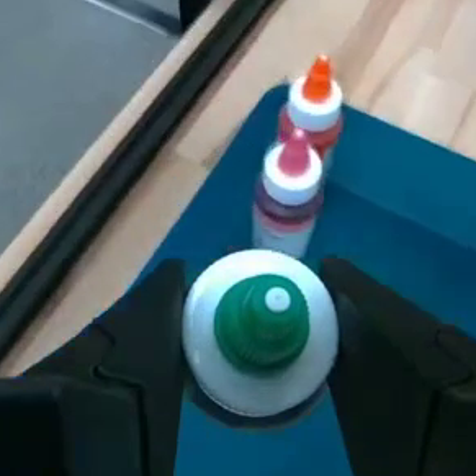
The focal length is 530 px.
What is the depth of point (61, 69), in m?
1.474
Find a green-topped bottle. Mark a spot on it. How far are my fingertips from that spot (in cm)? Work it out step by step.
Where the fingertips would meet: pixel (258, 284), depth ~ 11.0 cm
Green-topped bottle: pixel (259, 329), depth ~ 7.8 cm
Forward = object depth - fingertip depth = 7.8 - 11.0 = -3.2 cm
Right of the fingertips ~ -0.3 cm
Down from the fingertips ~ 0.1 cm
Total distance = sqrt(forward**2 + right**2 + down**2) = sqrt((-3.2)**2 + (-0.3)**2 + 0.1**2) = 3.2 cm
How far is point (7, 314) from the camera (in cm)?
30.7
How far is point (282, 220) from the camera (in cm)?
26.6
